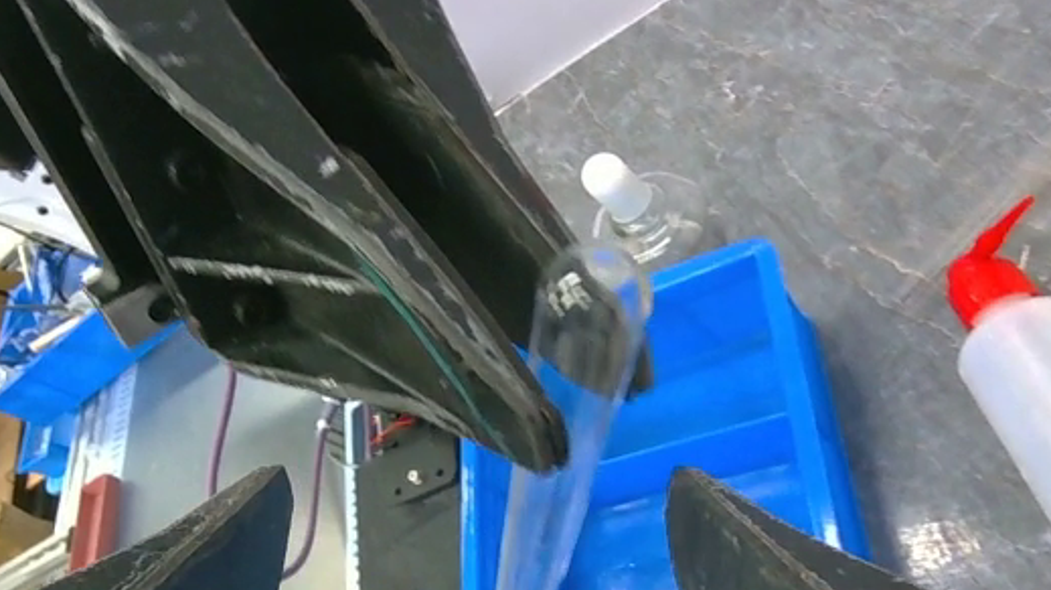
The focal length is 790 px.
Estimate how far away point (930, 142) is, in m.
0.46
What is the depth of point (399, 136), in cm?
13.5
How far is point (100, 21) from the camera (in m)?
0.11
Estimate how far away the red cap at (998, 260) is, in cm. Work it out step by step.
Physical size ≈ 3.4 cm
Edge pixels: (978, 236), (1026, 294)
Size in the image = √((1026 − 978)² + (294 − 236)²) = 75 px
Distance from the camera = focal length × physical size / size in the image = 790 × 3.4 / 75 = 35.8 cm
